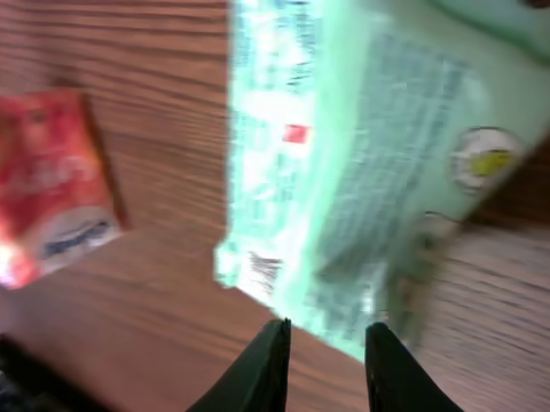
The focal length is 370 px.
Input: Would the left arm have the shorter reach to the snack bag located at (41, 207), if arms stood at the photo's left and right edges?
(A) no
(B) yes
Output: (B)
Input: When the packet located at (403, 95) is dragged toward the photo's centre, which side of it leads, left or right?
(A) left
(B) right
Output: (A)
